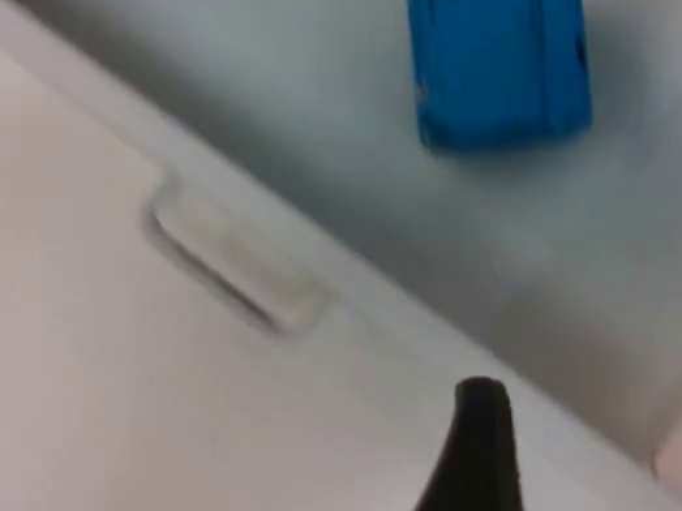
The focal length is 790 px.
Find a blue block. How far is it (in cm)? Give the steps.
Location: (500, 29)
Edges: (413, 65), (584, 47)
Size in the image = √((584 - 413)² + (65 - 47)²) = 172 px
Physical size ≈ 4.9 cm
Depth = focal length · physical size / size in the image = 790 · 4.9 / 172 = 22.5 cm
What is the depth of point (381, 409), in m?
0.273
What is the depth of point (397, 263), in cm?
27.9
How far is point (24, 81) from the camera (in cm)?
29.2
